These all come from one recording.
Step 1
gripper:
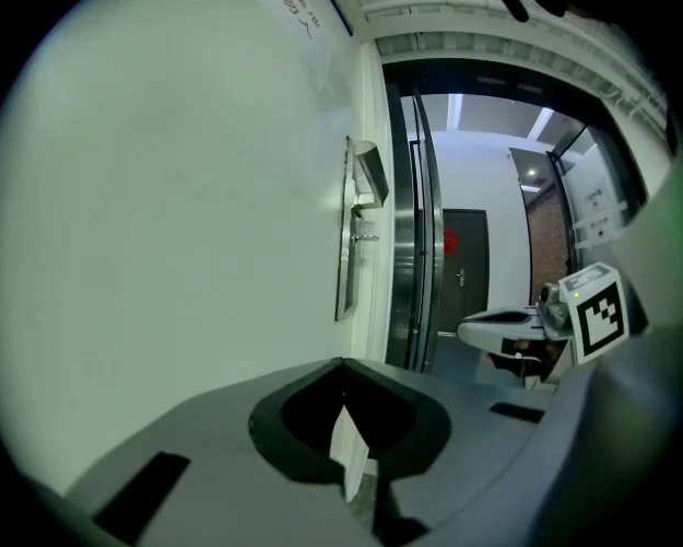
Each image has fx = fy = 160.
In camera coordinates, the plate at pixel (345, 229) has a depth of 25.5 cm.
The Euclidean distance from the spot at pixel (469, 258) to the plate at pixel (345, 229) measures 328.4 cm.
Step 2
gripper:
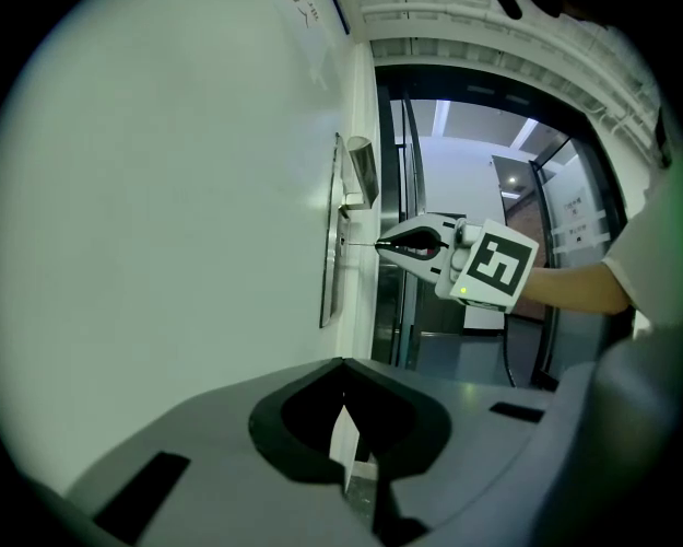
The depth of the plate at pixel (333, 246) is 24.2 cm.
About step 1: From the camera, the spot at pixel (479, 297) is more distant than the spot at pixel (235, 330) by 236.4 cm.
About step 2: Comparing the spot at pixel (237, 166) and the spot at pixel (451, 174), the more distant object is the spot at pixel (451, 174).
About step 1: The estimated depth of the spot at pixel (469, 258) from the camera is 256.7 cm.
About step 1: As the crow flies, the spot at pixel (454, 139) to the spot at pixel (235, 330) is 482.5 cm.
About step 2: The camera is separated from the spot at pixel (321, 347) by 24.0 cm.
